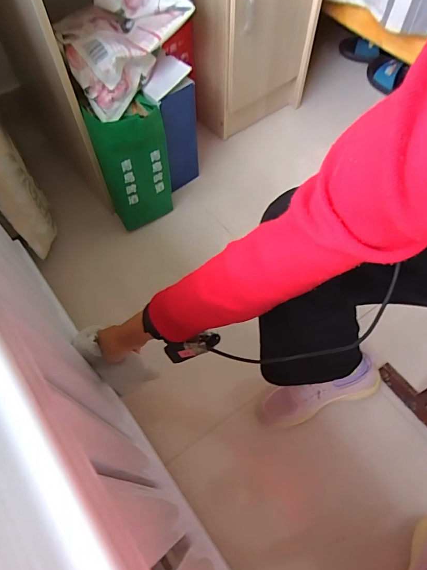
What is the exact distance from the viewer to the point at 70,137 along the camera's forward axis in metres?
0.909

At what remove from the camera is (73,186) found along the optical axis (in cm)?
93.6

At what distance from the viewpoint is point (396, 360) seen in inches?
32.74

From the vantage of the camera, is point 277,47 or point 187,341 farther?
point 277,47

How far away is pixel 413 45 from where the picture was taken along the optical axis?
0.970m

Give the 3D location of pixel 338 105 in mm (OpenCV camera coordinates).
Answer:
(420, -601, 1324)

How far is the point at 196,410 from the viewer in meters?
0.989

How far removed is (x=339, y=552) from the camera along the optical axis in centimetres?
95.6

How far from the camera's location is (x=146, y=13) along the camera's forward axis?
0.831m

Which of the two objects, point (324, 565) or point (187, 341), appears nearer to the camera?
point (187, 341)

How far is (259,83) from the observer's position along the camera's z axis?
1099 mm

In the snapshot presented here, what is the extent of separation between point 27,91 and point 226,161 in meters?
0.584

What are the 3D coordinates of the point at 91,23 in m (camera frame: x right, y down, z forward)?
(-0.256, -0.540, 0.822)

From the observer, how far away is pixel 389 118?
19.1 cm

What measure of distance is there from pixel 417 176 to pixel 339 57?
1450mm

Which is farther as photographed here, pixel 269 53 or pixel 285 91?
pixel 285 91

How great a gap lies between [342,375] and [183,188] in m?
0.679

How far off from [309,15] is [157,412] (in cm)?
110.4

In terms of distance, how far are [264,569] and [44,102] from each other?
1343mm

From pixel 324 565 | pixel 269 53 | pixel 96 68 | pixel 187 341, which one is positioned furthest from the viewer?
pixel 269 53

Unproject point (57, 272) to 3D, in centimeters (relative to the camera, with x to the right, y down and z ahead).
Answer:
(-38.8, -2.8, 91.2)

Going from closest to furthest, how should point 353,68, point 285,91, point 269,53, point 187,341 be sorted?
1. point 187,341
2. point 269,53
3. point 285,91
4. point 353,68

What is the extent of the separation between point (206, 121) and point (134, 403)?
81.8cm
